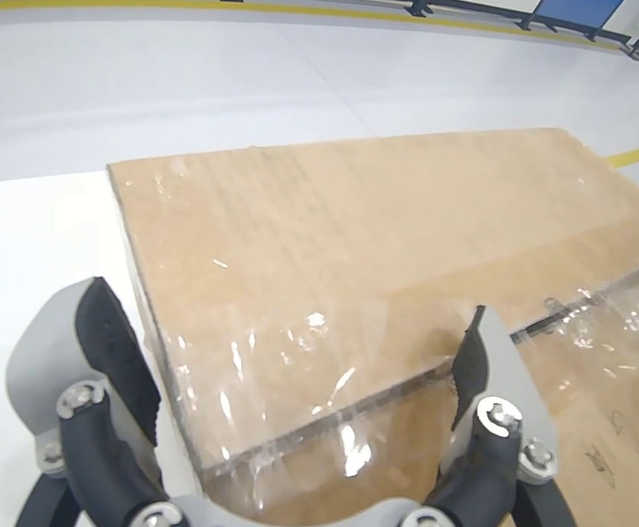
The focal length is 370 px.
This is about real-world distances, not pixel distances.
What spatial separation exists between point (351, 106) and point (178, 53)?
0.81m

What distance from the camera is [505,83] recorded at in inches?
96.98

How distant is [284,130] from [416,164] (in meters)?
1.42

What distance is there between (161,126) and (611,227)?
1415 millimetres

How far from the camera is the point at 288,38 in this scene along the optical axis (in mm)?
1963

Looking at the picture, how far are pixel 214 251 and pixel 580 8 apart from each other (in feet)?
16.34

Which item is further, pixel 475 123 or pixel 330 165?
pixel 475 123

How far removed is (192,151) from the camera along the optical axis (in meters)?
1.28

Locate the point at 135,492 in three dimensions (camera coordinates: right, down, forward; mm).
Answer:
(-33, 41, 58)

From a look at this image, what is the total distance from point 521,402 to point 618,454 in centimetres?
7.5

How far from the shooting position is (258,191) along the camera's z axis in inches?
5.38

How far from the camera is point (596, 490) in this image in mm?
108

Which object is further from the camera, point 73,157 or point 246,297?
point 73,157

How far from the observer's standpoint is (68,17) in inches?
60.07

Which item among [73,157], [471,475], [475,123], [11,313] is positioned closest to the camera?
[471,475]

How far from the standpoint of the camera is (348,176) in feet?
0.52

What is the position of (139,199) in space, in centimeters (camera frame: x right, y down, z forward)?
(-6.1, -2.2, 12.0)

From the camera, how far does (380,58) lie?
2.13 metres

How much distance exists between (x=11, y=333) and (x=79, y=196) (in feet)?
0.44

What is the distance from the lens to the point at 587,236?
0.595ft

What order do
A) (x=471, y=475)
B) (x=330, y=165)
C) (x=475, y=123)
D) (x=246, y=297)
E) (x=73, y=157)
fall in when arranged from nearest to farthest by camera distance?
(x=471, y=475) → (x=246, y=297) → (x=330, y=165) → (x=73, y=157) → (x=475, y=123)

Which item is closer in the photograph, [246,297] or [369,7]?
[246,297]

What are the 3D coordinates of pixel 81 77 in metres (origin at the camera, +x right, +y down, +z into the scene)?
(-0.905, -0.715, 1.330)
